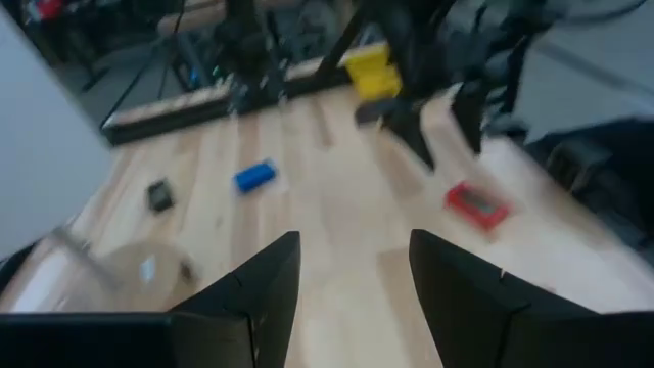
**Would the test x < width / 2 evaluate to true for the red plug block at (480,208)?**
no

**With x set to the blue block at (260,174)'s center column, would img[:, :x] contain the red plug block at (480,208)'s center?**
no

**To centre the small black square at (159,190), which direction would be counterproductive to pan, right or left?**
right

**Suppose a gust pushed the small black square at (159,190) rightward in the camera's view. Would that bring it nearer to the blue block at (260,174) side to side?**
yes

